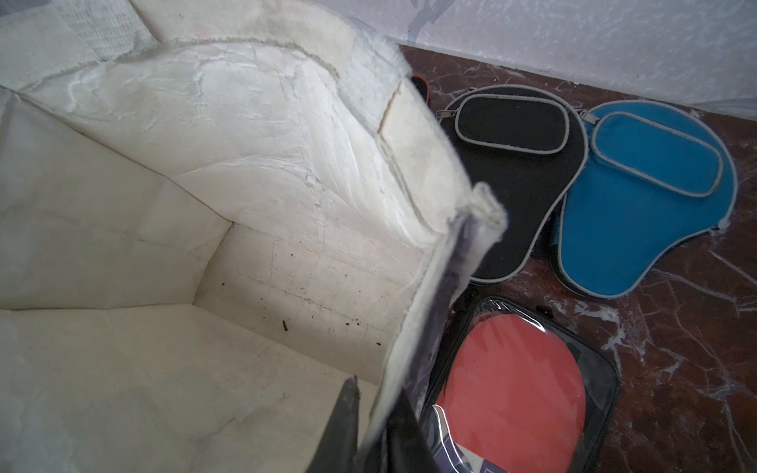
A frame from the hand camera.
quick check: the blue case located at (653, 191) left or right of the tool tip
[A] right
[B] left
Answer: [A]
Would a 400mm advance of the TCP along its approach vector fall short of the blue case located at (653, 191)?
[A] Yes
[B] No
Answer: [B]
